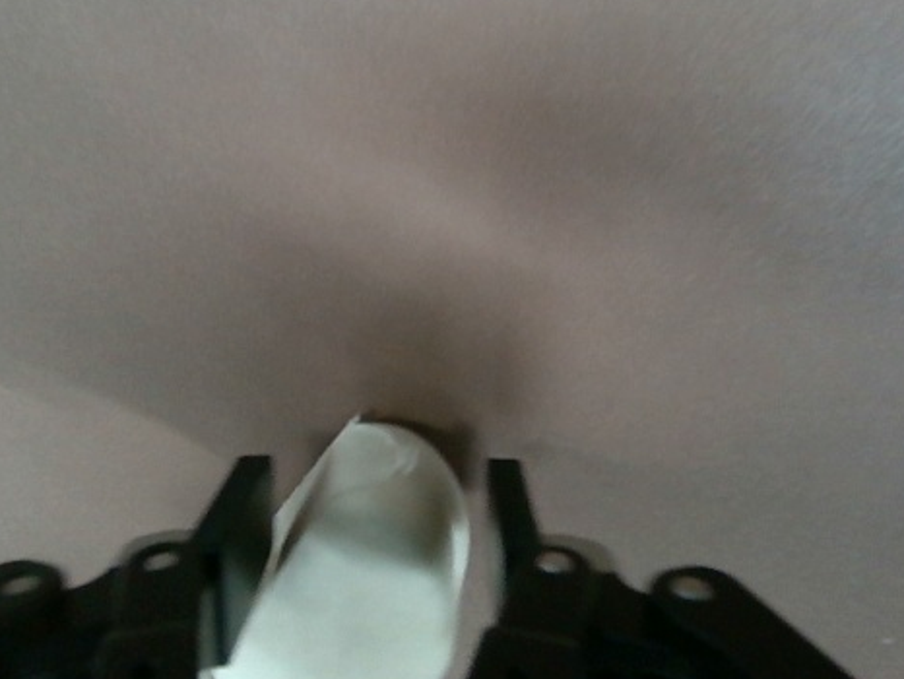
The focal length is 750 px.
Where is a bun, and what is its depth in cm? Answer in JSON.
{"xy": [369, 565], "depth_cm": 13.4}
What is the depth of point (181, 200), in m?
0.152
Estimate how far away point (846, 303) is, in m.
0.141
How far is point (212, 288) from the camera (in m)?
0.158
